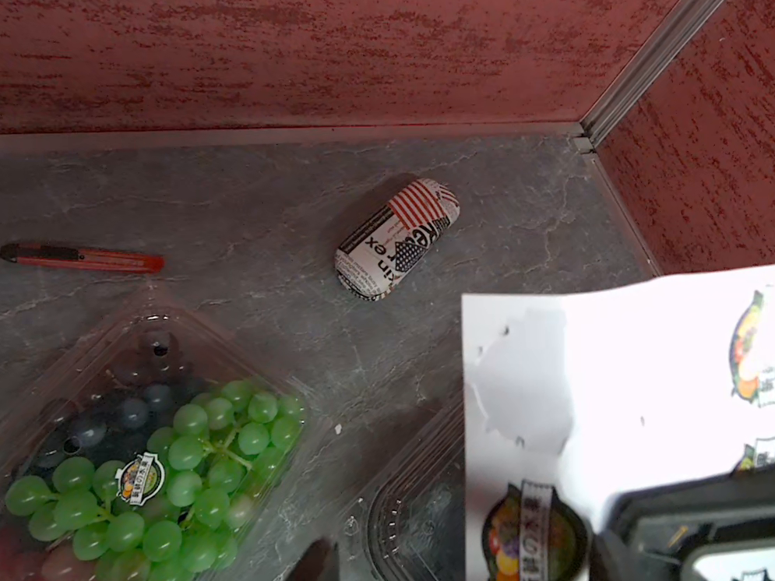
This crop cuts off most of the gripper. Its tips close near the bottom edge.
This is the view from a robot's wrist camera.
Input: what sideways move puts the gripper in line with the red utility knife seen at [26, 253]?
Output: left by 31.9 cm
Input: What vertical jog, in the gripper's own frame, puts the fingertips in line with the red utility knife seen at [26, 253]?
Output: down by 7.8 cm
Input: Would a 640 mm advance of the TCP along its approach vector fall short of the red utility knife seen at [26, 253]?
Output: no
